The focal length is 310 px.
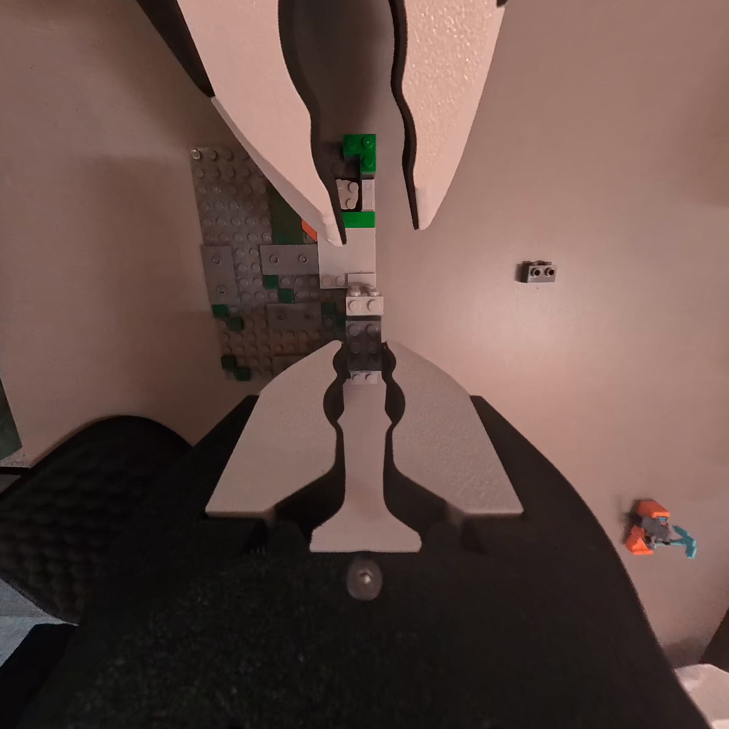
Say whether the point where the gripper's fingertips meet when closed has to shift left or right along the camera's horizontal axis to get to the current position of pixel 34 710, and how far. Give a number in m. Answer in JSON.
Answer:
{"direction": "left", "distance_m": 0.044}

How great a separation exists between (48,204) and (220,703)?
0.792 feet

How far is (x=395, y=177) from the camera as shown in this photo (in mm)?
167

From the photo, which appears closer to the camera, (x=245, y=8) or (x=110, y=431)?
(x=245, y=8)

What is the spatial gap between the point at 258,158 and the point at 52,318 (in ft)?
0.614

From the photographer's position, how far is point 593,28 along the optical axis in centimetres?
14.9

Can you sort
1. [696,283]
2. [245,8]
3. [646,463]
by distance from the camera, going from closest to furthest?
[245,8]
[696,283]
[646,463]

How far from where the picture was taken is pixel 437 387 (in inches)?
3.89

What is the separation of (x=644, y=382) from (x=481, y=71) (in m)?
0.220

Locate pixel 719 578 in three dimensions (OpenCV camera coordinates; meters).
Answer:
(0.301, 0.181, 0.259)

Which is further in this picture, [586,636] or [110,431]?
[110,431]

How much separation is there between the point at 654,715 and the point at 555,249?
0.640 feet

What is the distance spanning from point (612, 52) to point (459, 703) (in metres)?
0.253

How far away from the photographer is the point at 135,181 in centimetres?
16.6

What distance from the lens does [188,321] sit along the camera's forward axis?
0.189m

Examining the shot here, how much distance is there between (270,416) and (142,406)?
0.559 ft

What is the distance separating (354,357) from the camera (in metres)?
0.141

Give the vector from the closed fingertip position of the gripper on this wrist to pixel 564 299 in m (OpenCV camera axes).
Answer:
(0.122, -0.032, 0.044)

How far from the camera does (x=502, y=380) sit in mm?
204

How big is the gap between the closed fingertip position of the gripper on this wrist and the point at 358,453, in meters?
0.104

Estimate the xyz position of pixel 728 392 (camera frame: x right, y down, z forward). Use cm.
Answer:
(24.7, 1.9, 20.8)

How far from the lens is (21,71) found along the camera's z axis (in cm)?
15.1

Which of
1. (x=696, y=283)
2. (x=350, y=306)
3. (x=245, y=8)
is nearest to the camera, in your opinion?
(x=245, y=8)

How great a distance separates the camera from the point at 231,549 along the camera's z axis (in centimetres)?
5.7

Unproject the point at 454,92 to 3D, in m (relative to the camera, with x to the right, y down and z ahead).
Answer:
(0.024, -0.072, 0.081)

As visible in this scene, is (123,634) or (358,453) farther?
(358,453)

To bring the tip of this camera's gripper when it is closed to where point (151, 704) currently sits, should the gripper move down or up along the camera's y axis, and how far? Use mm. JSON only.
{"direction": "down", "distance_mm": 51}
